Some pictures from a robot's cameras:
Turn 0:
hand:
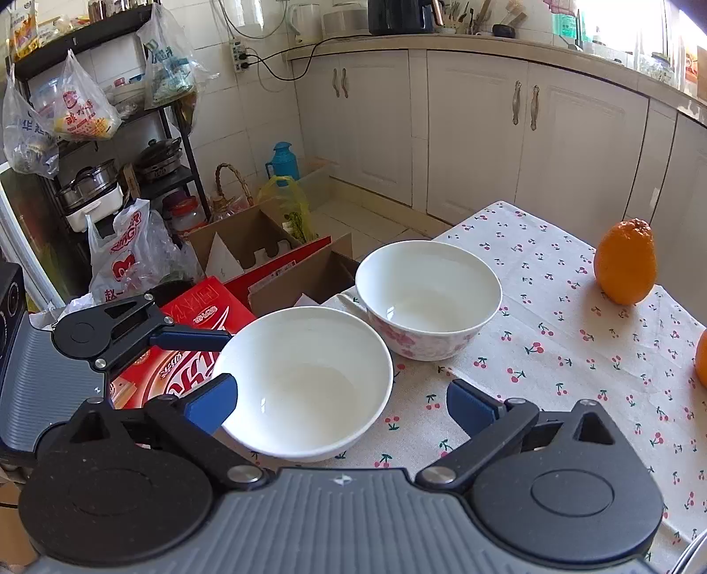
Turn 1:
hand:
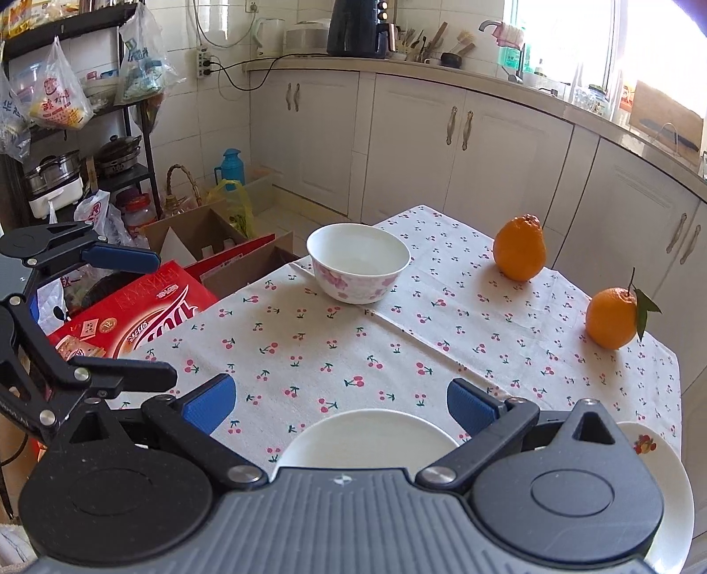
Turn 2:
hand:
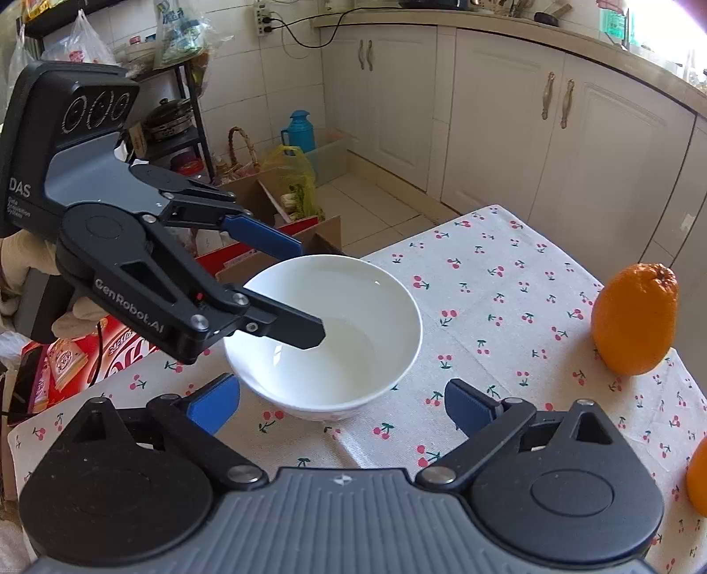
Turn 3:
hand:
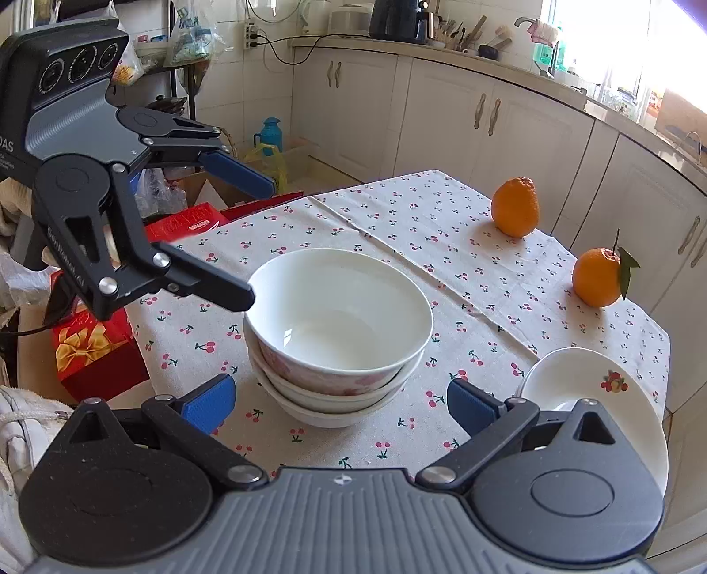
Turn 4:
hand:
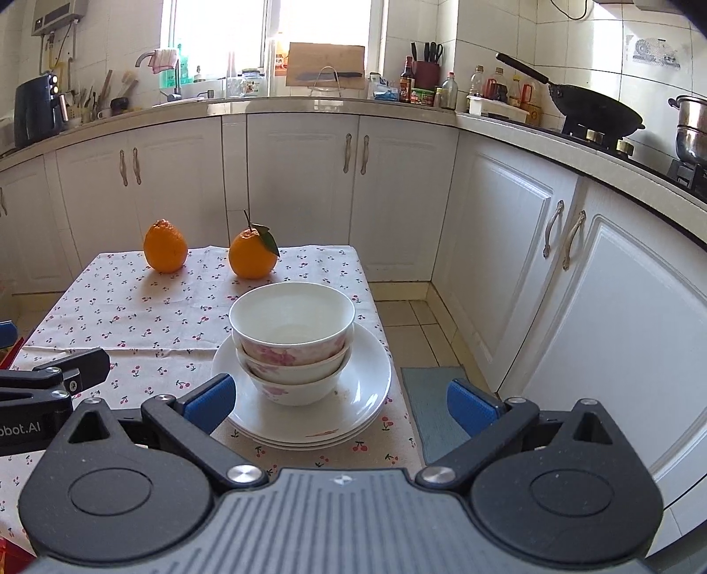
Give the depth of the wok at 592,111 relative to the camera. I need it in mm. 569 mm
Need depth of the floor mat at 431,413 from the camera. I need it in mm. 974 mm
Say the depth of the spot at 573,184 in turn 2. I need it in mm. 691 mm
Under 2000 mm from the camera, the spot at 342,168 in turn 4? yep
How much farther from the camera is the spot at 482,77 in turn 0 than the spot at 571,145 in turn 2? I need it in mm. 143 mm
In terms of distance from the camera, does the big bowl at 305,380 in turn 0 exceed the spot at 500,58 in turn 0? nope
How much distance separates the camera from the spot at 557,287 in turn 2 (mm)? 264 mm
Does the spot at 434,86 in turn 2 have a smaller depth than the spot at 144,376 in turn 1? nope
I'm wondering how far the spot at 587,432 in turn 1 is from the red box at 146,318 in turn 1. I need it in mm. 606 mm
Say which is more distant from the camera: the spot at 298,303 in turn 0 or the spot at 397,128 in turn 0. the spot at 397,128 in turn 0
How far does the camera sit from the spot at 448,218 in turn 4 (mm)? 1221 mm
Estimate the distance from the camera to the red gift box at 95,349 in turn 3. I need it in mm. 388 mm
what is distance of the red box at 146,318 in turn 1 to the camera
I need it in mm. 510 mm
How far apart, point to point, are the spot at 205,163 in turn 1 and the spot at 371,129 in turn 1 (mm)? 956 mm
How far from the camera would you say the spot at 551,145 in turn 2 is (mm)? 694 mm
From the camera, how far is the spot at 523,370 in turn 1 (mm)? 304 mm
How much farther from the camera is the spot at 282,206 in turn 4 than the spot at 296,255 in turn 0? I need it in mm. 402 mm
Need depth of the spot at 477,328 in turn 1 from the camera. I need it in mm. 350 mm
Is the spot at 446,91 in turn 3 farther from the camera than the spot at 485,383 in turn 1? yep
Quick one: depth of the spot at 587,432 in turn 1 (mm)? 70 mm
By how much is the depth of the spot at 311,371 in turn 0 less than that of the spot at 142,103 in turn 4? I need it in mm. 946 mm
